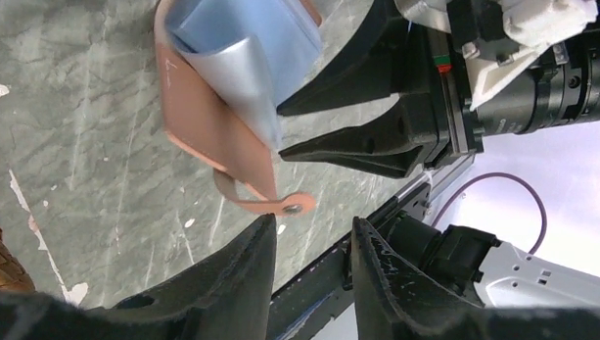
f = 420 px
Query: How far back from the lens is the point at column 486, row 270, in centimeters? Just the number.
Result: 44.9
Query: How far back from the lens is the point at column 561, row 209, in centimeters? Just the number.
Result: 68.7
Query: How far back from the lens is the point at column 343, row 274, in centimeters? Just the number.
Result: 52.2
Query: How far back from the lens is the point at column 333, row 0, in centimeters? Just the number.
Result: 32.9
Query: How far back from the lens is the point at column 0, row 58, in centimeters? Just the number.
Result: 19.0
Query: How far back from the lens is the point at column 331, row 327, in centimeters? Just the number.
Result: 54.9
